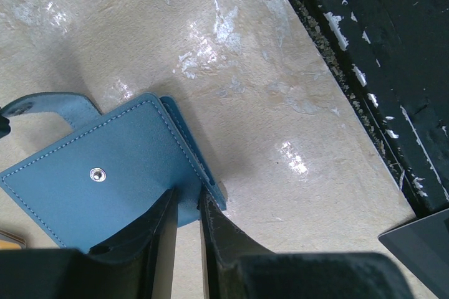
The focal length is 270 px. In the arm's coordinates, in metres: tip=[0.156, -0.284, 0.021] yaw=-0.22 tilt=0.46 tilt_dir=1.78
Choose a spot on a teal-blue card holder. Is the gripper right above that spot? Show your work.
Teal-blue card holder: at (102, 180)
Where the gripper would land: (188, 195)
Error right in the picture ≈ -0.046 m
Error up in the picture ≈ 0.008 m
Picture right, in the arm's axes = (cos(yaw), sin(yaw)) = (cos(-0.22), sin(-0.22)) = (0.976, -0.218)
Picture up, in the arm's axes = (-sin(yaw), cos(yaw)) = (0.218, 0.976)
Move = error right · picture right + error up · picture up = -0.046 · (0.976, -0.218) + 0.008 · (0.218, 0.976) = (-0.043, 0.018) m
Goal = tip + move = (0.156, -0.284) + (-0.043, 0.018) = (0.113, -0.266) m
Distance to move = √((-0.043)² + 0.018²) = 0.047 m
Lined up (within 0.02 m)? 0.047 ≥ 0.02, so no
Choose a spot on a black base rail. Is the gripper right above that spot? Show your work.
Black base rail: at (383, 93)
Where the gripper would land: (188, 195)
Error right in the picture ≈ 0.089 m
Error up in the picture ≈ 0.059 m
Picture right, in the arm's axes = (cos(yaw), sin(yaw)) = (cos(-0.22), sin(-0.22)) = (0.976, -0.218)
Picture up, in the arm's axes = (-sin(yaw), cos(yaw)) = (0.218, 0.976)
Move = error right · picture right + error up · picture up = 0.089 · (0.976, -0.218) + 0.059 · (0.218, 0.976) = (0.100, 0.038) m
Goal = tip + move = (0.156, -0.284) + (0.100, 0.038) = (0.256, -0.246) m
Distance to move = √(0.100² + 0.038²) = 0.107 m
Lined up (within 0.02 m)? 0.107 ≥ 0.02, so no
